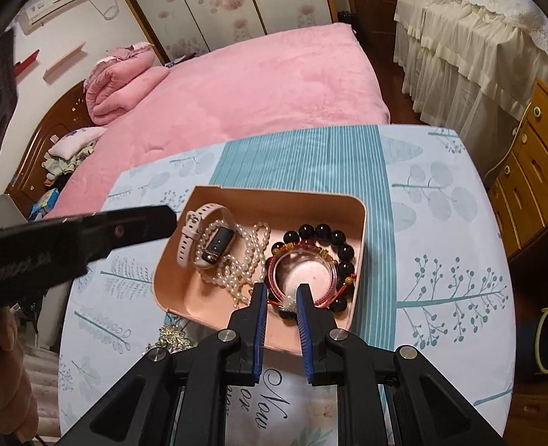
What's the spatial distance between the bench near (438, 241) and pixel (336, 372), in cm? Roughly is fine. 18 centimeters.
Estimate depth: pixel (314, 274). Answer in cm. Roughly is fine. 20 centimeters.
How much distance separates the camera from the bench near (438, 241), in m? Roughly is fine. 0.18 meters.
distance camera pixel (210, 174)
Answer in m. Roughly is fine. 0.32 meters.
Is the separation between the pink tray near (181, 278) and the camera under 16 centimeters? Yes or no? No.
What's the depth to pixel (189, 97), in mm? 897 millimeters.
